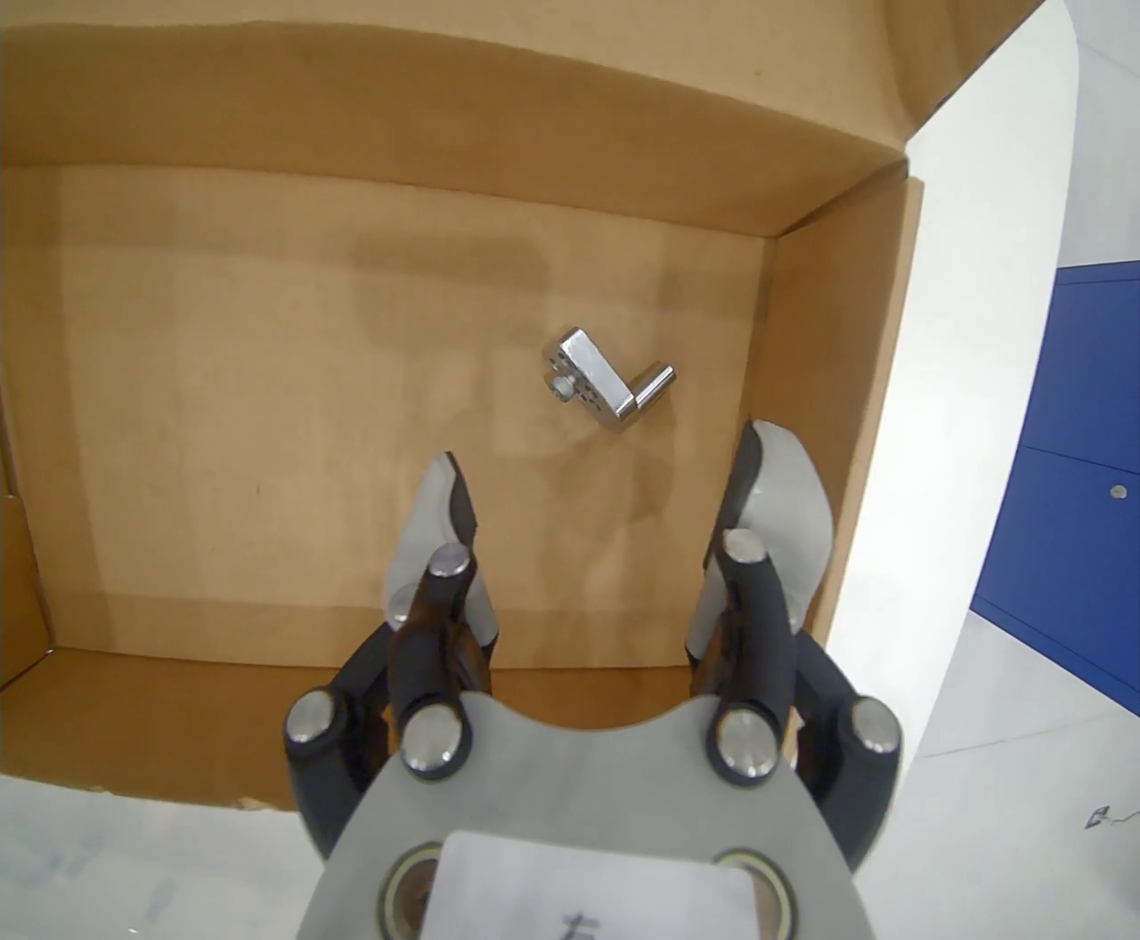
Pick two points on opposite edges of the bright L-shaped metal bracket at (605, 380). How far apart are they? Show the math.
True span ≈ 4.5 cm
Opposite edges: (546, 356), (654, 400)
Span in pixels = √((654 - 546)² + (400 - 356)²) = 117 px
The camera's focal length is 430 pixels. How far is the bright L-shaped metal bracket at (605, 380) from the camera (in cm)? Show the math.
Depth = focal length × true span / span in pixels = 430 × 4.5 / 117 = 16.5 cm
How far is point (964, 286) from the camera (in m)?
0.198
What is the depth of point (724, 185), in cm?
14.0
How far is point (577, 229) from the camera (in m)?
0.162
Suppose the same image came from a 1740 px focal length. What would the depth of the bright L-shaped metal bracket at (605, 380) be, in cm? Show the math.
Depth = focal length × true span / span in pixels = 1740 × 4.5 / 117 = 66.9 cm
